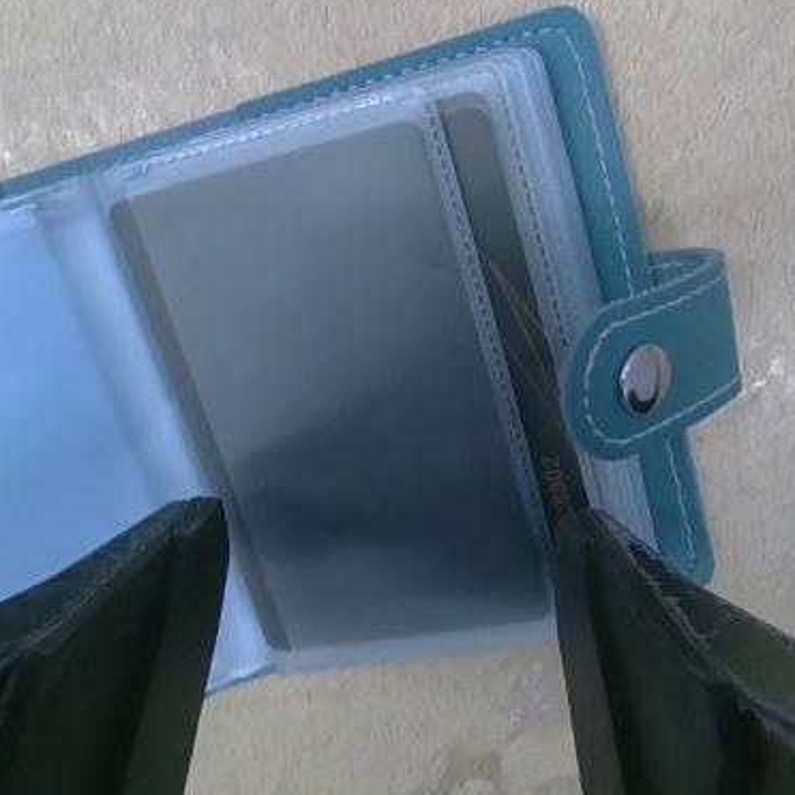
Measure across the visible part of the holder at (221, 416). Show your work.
Physical size ≈ 10.5 cm
Opposite edges: (136, 141), (300, 671)
Size in the image = √((300 - 136)² + (671 - 141)²) = 555 px
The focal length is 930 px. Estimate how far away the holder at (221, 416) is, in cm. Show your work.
Depth = focal length · physical size / size in the image = 930 · 10.5 / 555 = 17.6 cm
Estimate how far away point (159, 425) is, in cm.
16.8
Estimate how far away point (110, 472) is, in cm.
17.1
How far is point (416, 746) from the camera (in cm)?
19.1
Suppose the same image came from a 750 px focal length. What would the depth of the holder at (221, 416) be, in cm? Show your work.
Depth = focal length · physical size / size in the image = 750 · 10.5 / 555 = 14.2 cm
